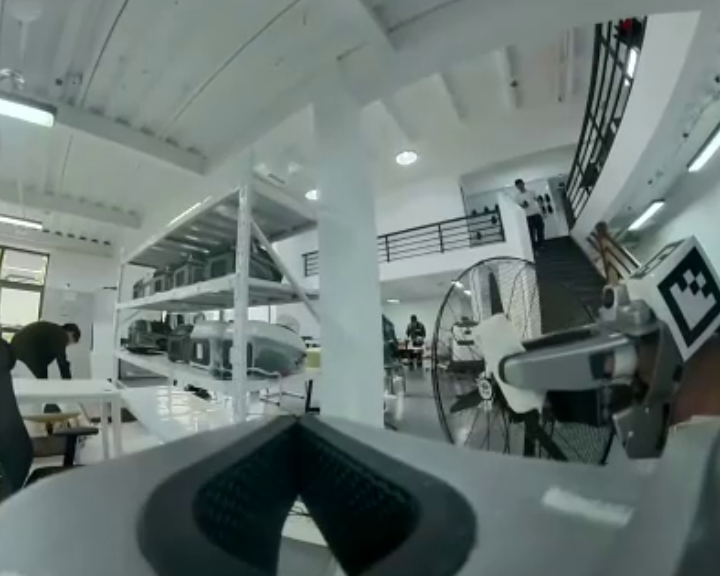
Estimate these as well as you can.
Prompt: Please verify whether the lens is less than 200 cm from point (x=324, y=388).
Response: Yes

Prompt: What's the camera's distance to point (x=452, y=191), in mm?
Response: Approx. 7068 mm

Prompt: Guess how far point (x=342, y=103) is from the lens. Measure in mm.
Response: Approx. 1385 mm

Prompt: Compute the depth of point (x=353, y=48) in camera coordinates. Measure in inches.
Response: Approx. 54.6 in

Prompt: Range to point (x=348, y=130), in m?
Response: Approx. 1.349 m

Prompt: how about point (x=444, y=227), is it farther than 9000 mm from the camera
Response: No

